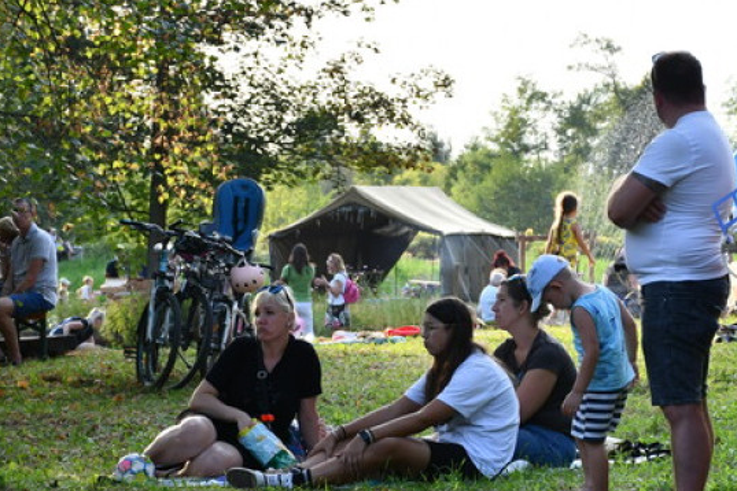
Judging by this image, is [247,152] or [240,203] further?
[247,152]

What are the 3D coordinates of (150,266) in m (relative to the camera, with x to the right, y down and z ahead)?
(-2.00, 0.20, 13.58)

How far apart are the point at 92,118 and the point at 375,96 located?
1253 centimetres

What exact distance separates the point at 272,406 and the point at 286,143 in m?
16.2

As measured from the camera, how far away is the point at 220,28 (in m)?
9.09

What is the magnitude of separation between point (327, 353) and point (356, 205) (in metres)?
15.8

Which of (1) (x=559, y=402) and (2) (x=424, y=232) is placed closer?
(1) (x=559, y=402)

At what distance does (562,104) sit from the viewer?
78050mm

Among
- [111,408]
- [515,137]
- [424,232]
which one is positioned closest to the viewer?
[111,408]

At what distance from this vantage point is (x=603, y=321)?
5.85 meters

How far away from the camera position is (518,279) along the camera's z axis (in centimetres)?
692

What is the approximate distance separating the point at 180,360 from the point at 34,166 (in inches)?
165

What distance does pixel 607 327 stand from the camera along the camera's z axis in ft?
19.2

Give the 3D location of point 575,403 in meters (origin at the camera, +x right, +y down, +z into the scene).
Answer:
(0.83, 0.63, 5.77)

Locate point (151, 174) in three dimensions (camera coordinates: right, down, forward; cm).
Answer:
(-234, -76, 1599)

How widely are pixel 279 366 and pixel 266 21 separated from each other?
36.2 feet

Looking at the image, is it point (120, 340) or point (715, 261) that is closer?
point (715, 261)

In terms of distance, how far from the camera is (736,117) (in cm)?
7704

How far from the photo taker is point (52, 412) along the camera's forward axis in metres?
10.3

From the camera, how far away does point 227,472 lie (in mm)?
6839

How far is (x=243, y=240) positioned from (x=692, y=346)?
801cm

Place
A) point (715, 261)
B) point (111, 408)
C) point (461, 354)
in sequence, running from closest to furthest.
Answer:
point (715, 261) → point (461, 354) → point (111, 408)

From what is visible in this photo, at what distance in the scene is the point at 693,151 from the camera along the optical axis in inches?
181
